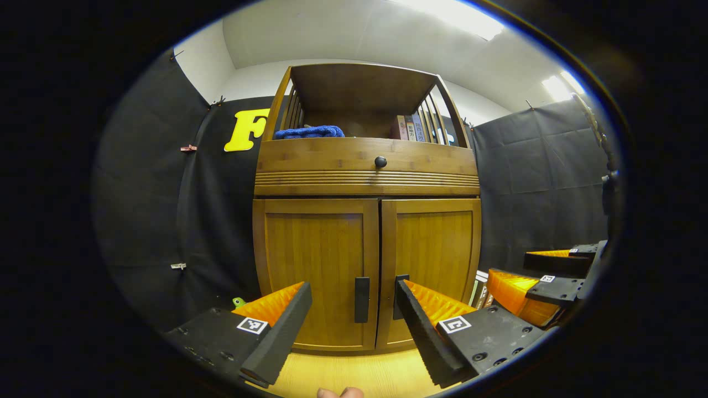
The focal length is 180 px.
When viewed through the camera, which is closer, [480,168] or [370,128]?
[370,128]

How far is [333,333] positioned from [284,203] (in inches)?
16.18

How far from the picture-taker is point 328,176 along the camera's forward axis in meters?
0.377

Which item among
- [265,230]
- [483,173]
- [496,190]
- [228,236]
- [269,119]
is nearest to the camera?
[265,230]

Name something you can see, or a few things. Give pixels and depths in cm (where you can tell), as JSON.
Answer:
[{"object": "small dark round knob", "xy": [380, 161], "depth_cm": 36.4}, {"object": "whole shoe cabinet", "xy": [366, 221], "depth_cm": 37.4}, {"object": "pale wooden floor", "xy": [354, 373]}, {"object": "dark vertical handle", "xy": [361, 300], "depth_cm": 32.3}, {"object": "blue cloth", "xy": [308, 131], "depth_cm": 43.1}]

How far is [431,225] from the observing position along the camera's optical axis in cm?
37.8

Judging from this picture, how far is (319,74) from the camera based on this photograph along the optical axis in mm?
502

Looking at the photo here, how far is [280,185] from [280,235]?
125mm

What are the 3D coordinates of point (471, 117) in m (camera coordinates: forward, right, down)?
(1.174, 1.093, -0.880)

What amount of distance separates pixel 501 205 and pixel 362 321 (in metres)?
1.174

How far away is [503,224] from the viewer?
857 millimetres

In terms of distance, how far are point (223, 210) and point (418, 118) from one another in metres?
1.056

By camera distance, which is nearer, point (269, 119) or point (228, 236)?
point (269, 119)

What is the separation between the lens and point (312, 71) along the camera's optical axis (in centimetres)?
47.8

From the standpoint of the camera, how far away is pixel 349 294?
14.11 inches

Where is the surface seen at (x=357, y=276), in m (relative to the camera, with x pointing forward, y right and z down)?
(0.363, 0.011, 0.188)

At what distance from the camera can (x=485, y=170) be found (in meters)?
1.016

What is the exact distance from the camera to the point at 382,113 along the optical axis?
2.648 ft
